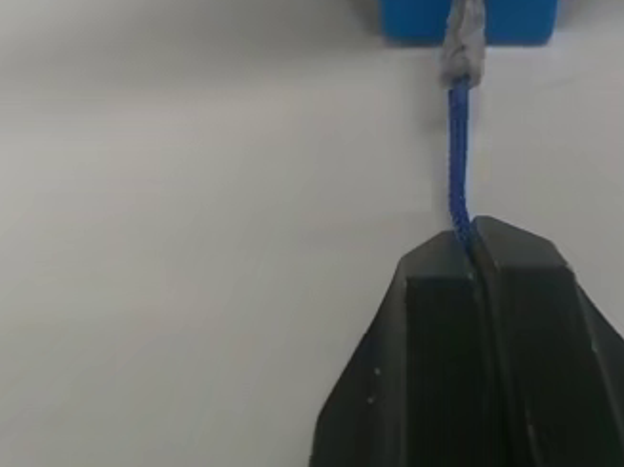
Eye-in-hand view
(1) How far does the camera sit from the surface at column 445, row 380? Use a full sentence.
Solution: The camera is separated from the surface at column 445, row 380 by 6.4 centimeters.
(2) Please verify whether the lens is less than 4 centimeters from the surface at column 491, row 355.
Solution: No.
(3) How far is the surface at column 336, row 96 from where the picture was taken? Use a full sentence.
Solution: Seen from the camera, the surface at column 336, row 96 lies at a depth of 12.2 centimeters.
